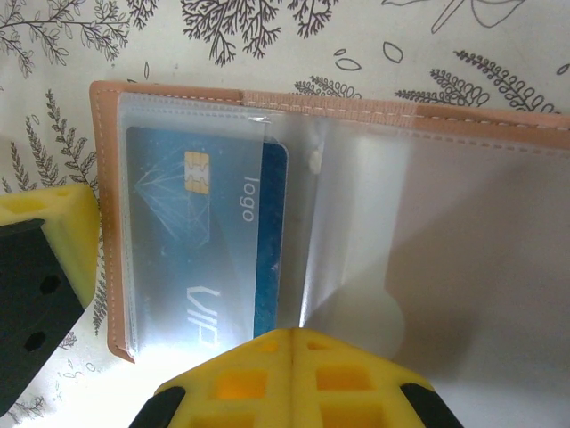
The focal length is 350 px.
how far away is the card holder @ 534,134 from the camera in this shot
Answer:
~67 mm
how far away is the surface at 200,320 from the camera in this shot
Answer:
~108 mm
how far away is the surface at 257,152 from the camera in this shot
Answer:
~87 mm
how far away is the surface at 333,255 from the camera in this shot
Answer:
~88 mm
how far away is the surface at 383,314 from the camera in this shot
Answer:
~87 mm
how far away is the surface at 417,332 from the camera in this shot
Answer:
~85 mm
